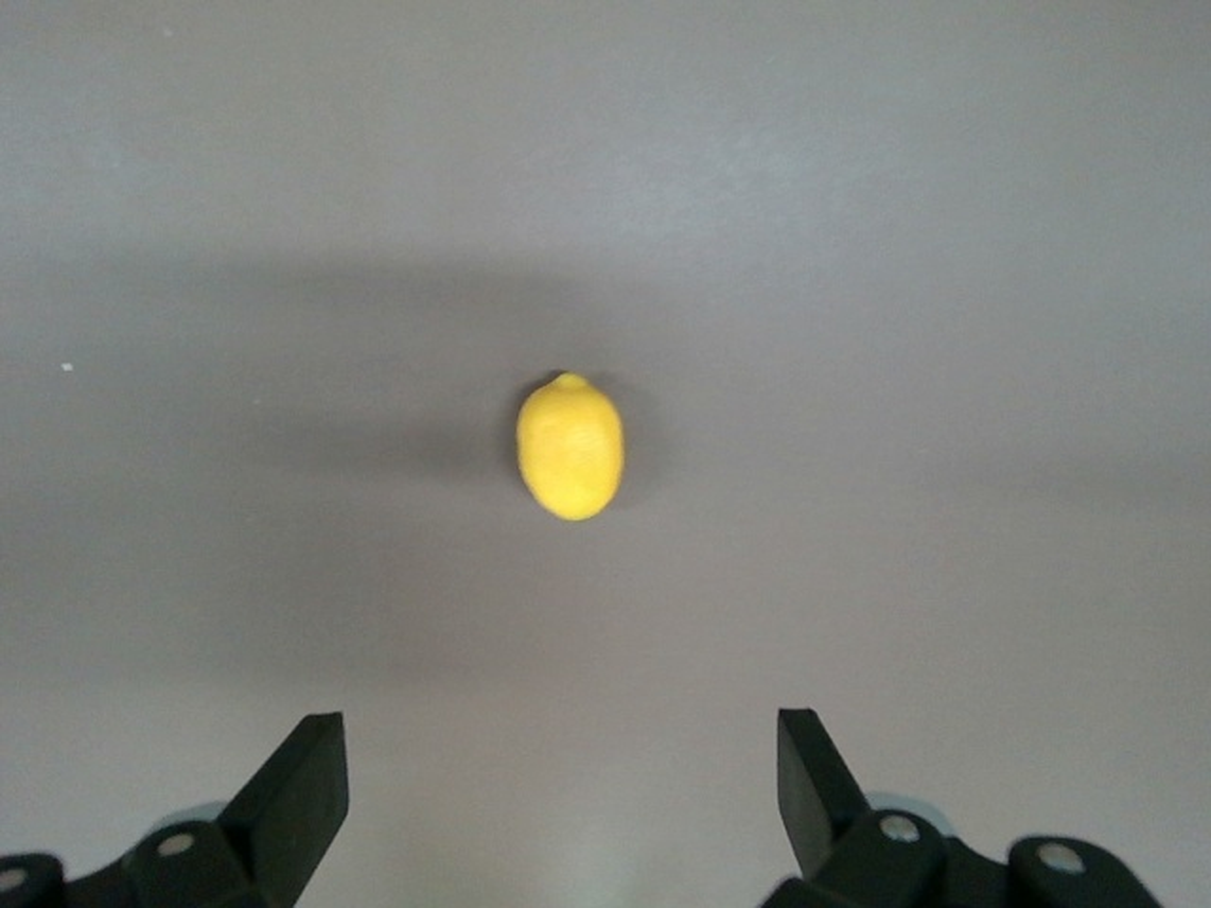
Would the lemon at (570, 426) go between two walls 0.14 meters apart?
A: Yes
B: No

A: Yes

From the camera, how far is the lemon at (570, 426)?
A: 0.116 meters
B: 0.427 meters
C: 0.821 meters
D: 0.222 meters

B: 0.427 meters

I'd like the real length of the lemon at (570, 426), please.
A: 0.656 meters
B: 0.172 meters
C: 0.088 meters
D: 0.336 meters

C: 0.088 meters

